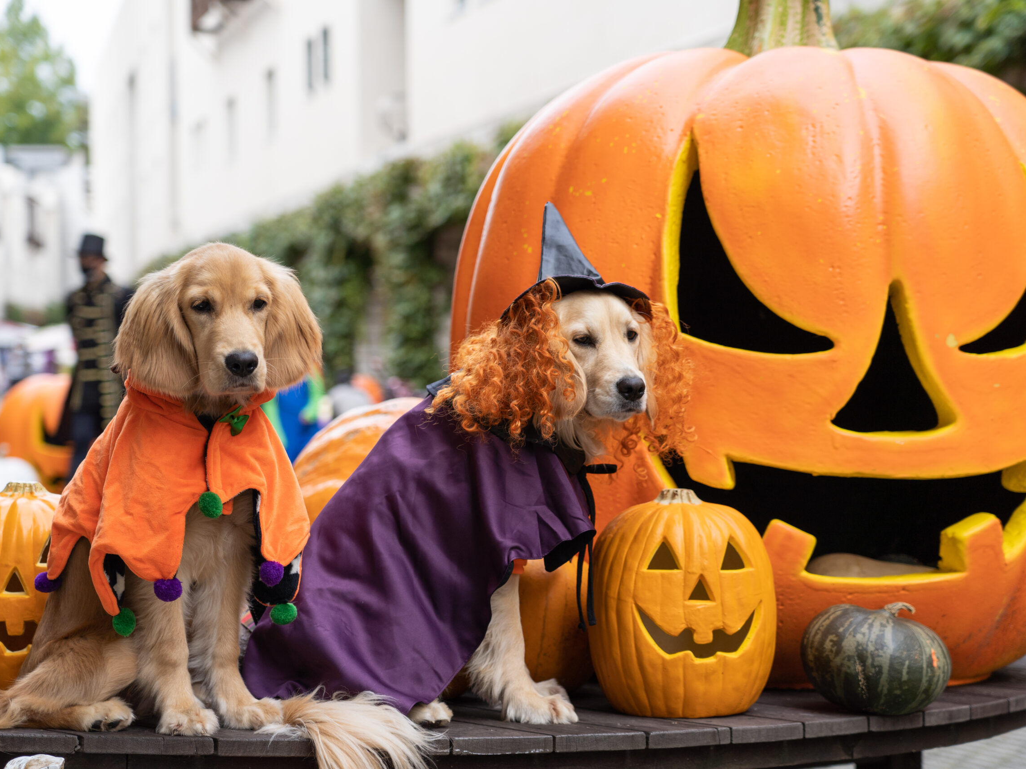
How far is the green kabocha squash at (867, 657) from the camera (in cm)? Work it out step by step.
Opposite edges: (801, 657), (950, 658)
Actual size ≈ 35.8 cm
Size in the image = sqrt((950 - 801)^2 + (658 - 657)^2) = 149 px
Focal length ≈ 1000 px
Distance = focal length * actual size / size in the image = 1000 * 35.8 / 149 = 240.3 cm
